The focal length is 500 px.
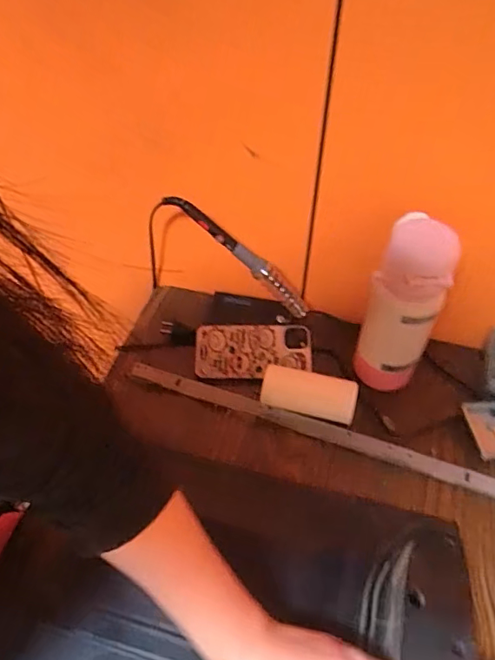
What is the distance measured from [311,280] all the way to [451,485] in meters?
0.320

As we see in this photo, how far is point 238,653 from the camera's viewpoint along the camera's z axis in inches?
14.05

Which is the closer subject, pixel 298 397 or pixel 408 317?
pixel 408 317

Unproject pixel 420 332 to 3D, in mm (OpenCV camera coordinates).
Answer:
(179, 2, 517)

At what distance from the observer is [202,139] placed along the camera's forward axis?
578mm

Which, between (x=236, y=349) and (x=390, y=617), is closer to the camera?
(x=390, y=617)

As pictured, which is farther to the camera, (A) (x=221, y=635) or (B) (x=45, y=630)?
(B) (x=45, y=630)

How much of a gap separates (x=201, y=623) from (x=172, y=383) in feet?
1.020

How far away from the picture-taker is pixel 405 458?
1.824 ft

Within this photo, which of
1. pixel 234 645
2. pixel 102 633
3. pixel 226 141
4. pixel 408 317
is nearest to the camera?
pixel 234 645

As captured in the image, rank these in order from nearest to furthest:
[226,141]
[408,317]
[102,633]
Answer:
[102,633] → [408,317] → [226,141]

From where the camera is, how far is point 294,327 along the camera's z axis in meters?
0.642

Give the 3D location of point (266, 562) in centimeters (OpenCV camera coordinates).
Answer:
(1.7, 20.9, 45.1)

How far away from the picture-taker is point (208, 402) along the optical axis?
23.91 inches

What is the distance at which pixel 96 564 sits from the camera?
45.1 centimetres

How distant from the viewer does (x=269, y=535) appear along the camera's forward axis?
0.464m

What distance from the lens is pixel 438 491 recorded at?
1.762 feet

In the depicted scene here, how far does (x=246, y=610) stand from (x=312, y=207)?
42.3 cm

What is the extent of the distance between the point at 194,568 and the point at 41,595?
0.182 m

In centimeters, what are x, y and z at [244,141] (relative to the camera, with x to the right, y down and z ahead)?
(-0.3, -20.4, 54.1)

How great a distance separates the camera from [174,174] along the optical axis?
655 mm

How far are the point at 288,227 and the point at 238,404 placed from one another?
0.233 m

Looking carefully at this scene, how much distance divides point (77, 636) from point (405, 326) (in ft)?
1.362
